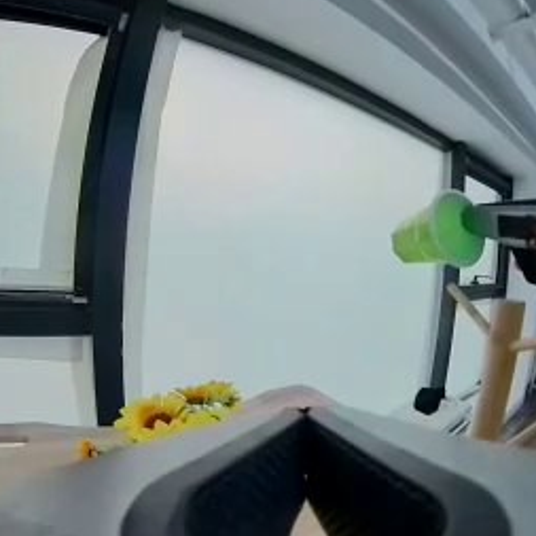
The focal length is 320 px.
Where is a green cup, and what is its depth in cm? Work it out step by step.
Location: (439, 231)
Opposite edges: (438, 193), (438, 263)
Apparent size = 263 - 193 = 70 px
Physical size ≈ 6.5 cm
Distance = focal length * physical size / apparent size = 320 * 6.5 / 70 = 29.7 cm
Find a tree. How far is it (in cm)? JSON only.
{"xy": [498, 363], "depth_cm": 18.6}
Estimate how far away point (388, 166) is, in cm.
141.5
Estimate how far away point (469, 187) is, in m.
1.83
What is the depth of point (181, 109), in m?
0.89
